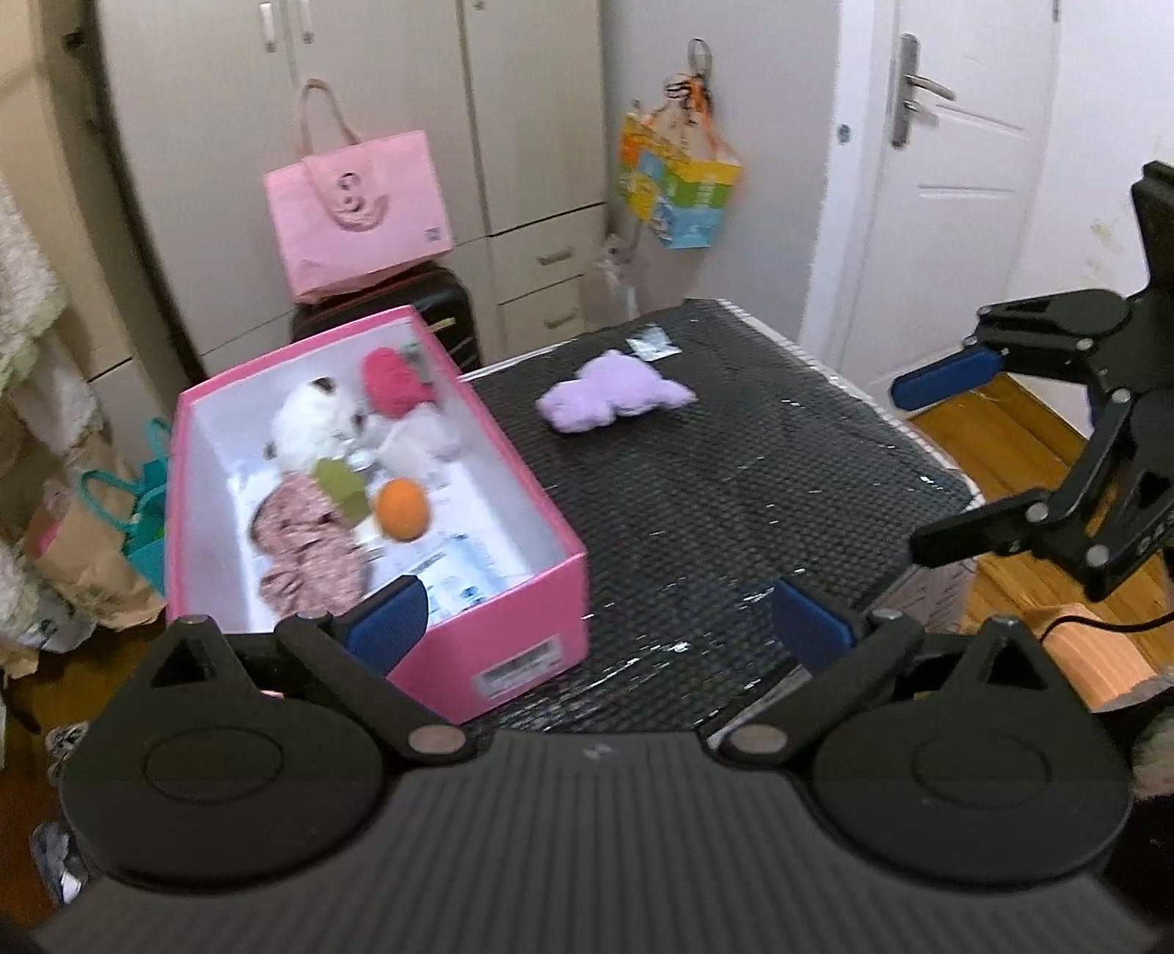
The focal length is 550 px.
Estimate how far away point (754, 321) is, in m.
0.608
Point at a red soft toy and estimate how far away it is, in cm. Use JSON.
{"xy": [393, 382], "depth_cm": 40.2}
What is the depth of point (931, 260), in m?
1.010
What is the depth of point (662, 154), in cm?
92.0
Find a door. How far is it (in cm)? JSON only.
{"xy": [947, 191], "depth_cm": 89.4}
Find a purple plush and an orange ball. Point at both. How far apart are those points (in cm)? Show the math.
Purple plush: pixel (610, 393), depth ≈ 44.5 cm
Orange ball: pixel (402, 508), depth ≈ 36.0 cm
Gap in the image plane ≈ 16.9 cm
Depth gap = 44.5 − 36.0 = 8.5 cm
Straight-line distance = √(gap in the image plane² + depth gap²) = √(16.9² + 8.5²) = 18.9 cm
